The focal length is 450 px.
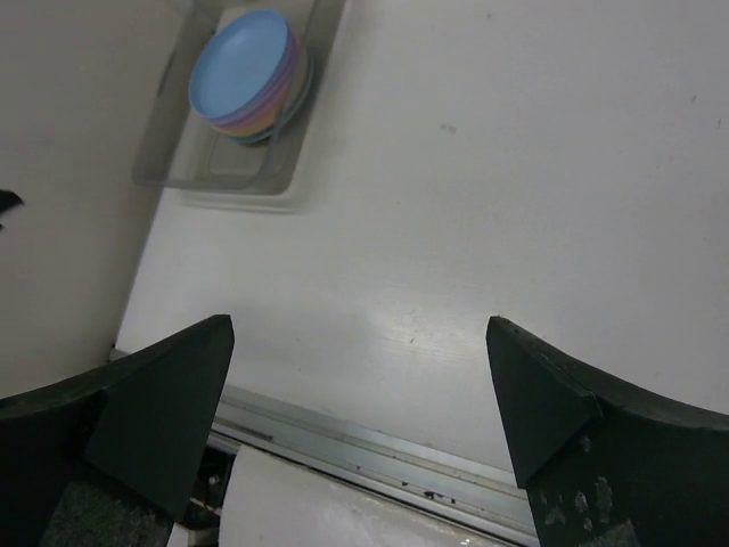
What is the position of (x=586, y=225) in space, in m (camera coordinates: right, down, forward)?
(0.218, -0.047, 0.459)

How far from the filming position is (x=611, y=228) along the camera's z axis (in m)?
0.45

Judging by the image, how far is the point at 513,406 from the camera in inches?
4.79

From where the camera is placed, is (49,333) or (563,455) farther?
(49,333)

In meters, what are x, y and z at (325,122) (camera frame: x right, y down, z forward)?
(-0.075, -0.223, 0.673)

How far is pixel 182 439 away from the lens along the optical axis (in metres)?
0.11

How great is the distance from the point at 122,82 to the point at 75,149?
154 millimetres

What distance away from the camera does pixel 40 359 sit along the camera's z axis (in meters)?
0.72

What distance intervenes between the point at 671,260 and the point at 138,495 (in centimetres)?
46.4

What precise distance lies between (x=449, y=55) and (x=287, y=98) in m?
0.24

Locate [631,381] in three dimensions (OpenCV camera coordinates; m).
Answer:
(0.235, 0.101, 0.405)

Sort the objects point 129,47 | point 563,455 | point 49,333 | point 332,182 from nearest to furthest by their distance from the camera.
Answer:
point 563,455
point 332,182
point 49,333
point 129,47

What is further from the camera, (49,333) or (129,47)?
(129,47)

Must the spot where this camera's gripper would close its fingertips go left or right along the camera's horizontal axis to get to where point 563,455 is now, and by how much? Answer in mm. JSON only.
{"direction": "right", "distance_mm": 44}

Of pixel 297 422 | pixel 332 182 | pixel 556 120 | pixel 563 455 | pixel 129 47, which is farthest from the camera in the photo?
pixel 129 47

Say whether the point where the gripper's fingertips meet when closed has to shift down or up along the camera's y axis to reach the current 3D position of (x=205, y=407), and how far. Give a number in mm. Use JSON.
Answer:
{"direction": "down", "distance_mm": 20}

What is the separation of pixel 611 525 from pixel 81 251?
2.881 ft

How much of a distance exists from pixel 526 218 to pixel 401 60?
0.31m

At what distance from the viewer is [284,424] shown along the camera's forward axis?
56.9 centimetres

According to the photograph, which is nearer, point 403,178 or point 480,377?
point 480,377

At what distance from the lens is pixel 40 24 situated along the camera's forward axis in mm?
688

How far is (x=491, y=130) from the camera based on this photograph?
1.770 ft

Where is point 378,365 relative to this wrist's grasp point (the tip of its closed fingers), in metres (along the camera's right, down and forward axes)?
(0.011, 0.093, 0.378)

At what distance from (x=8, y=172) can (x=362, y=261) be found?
0.56 m

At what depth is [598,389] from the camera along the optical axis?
0.279 ft

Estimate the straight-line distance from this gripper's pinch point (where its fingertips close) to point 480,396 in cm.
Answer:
35.3

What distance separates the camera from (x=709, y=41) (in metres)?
0.45
